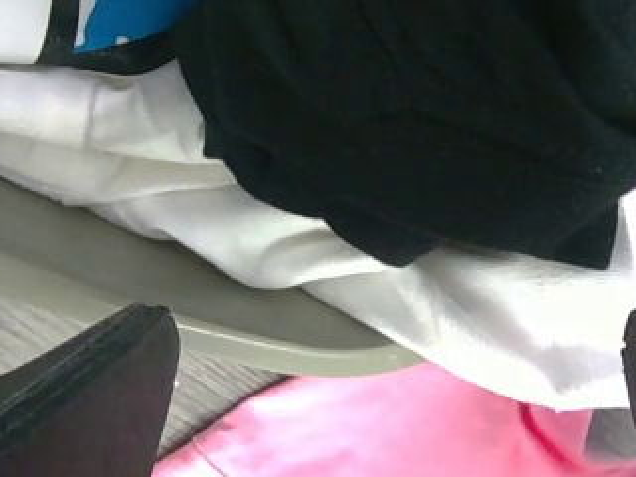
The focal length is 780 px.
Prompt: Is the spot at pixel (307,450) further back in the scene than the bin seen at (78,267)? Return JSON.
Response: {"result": true}

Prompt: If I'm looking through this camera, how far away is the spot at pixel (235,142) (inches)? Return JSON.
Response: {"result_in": 5.9}

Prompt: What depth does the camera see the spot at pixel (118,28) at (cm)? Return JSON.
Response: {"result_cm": 15.1}

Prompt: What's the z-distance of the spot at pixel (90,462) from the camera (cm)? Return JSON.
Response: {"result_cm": 11.3}

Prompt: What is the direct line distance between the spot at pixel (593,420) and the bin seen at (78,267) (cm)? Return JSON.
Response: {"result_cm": 22.6}

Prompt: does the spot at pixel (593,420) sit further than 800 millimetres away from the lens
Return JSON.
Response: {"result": false}

